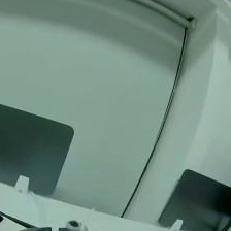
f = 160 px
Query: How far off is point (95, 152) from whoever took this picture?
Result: 725mm
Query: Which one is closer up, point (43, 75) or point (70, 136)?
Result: Point (70, 136)
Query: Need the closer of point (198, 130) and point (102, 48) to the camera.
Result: Point (198, 130)
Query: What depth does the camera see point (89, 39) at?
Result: 733mm
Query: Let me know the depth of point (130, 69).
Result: 790mm
